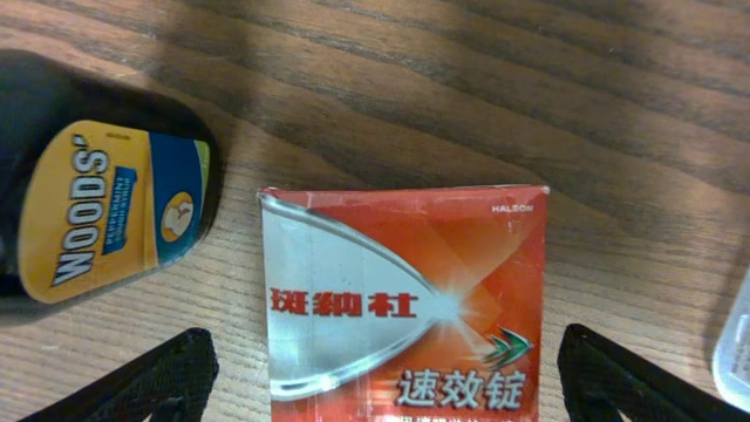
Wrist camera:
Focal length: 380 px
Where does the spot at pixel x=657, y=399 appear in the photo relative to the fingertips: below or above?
Below.

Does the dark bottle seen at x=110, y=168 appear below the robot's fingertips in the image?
No.

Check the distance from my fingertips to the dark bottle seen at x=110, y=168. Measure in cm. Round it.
7 cm.

